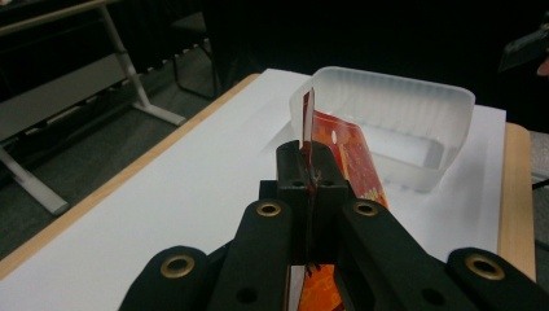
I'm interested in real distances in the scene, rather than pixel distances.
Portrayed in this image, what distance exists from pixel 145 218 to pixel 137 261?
6.6cm

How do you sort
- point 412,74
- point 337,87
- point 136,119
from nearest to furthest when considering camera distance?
1. point 337,87
2. point 412,74
3. point 136,119

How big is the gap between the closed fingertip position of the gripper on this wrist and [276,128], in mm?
415

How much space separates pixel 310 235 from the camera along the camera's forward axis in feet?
0.271

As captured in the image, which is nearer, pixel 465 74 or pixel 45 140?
pixel 465 74

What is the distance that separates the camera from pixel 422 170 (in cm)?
35.2

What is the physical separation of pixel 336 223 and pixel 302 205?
0.035 feet

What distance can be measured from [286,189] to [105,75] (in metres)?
1.856

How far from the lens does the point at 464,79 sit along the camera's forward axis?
89.5 centimetres

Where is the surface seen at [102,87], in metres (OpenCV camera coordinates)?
(-0.987, -0.393, 1.605)

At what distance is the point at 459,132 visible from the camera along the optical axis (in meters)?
0.372

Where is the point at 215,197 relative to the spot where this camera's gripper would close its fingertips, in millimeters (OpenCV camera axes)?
(-96, 54, 300)

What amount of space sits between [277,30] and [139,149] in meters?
0.987

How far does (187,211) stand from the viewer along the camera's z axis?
1.310 feet

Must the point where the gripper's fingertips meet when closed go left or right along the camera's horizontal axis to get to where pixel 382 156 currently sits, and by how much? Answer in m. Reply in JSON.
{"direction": "right", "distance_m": 0.134}

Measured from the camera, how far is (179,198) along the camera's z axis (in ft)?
1.374

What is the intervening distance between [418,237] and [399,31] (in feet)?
2.861

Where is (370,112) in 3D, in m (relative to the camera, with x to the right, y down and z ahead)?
(0.170, -0.077, 0.495)

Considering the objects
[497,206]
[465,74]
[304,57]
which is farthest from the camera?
[304,57]

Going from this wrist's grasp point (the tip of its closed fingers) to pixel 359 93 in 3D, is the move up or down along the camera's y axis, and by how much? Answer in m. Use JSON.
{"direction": "up", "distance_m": 0.115}

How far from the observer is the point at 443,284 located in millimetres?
49

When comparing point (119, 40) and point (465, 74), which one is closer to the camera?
point (465, 74)

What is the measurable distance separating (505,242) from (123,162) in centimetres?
159.6

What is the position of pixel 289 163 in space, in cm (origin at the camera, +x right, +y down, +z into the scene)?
(0.5, 0.3, 9.5)

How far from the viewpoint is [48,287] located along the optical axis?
0.333m

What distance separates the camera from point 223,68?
160.9 centimetres

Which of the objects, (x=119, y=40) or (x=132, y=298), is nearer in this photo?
(x=132, y=298)
